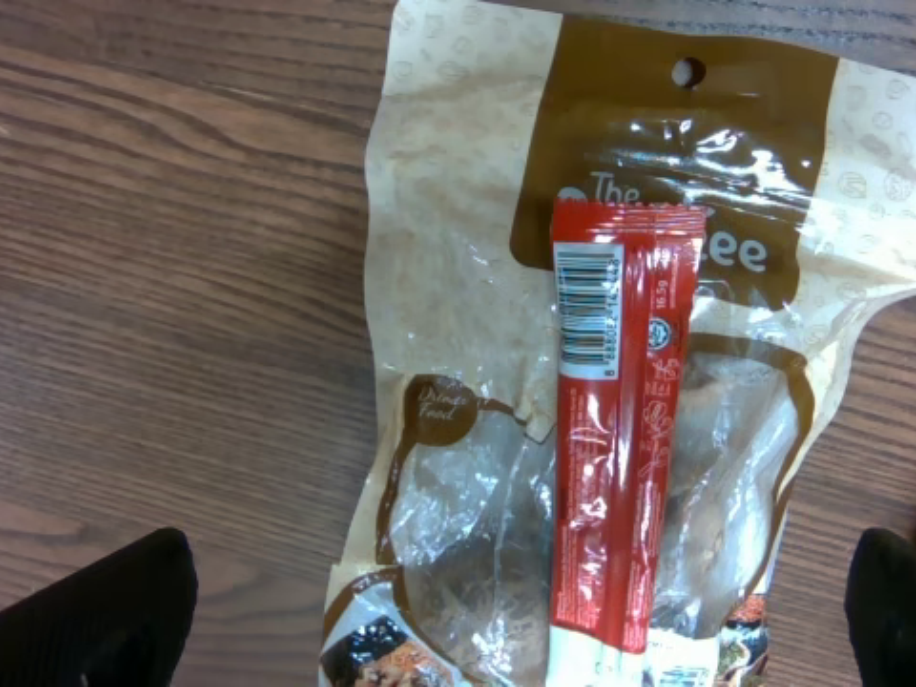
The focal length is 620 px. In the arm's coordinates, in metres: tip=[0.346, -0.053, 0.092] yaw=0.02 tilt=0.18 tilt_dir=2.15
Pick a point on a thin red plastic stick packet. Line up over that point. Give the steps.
Thin red plastic stick packet: pixel (628, 247)
Where the gripper would land: (533, 393)
Offset right in the image ≈ 0.021 m
Offset up in the image ≈ 0.040 m
Image right, in the arm's axes = (cos(yaw), sin(yaw)) = (cos(0.02), sin(0.02)) = (1.000, 0.020)
Image up, in the arm's axes = (-sin(yaw), cos(yaw)) = (-0.020, 1.000)
Move = offset right × image right + offset up × image up = 0.021 × (1.000, 0.020) + 0.040 × (-0.020, 1.000) = (0.020, 0.040) m
New position = tip + move = (0.346, -0.053) + (0.020, 0.040) = (0.366, -0.013) m
Length of the move = √(0.020² + 0.040²) = 0.045 m
Lined up before moving (within 0.02 m)? 0.045 ≥ 0.02, so no
